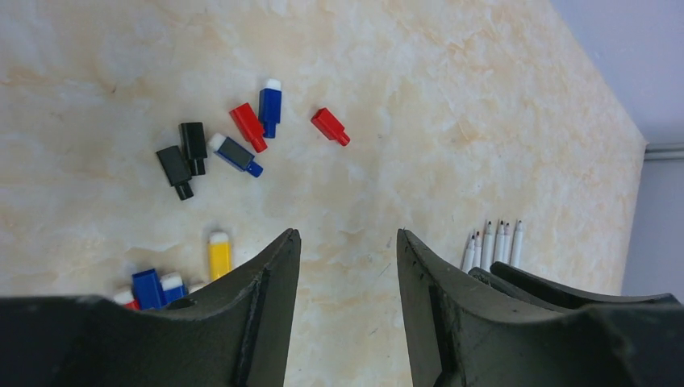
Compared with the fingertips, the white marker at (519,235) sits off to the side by 8.5 inches right.
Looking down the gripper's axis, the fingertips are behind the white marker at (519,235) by 6.3 inches.
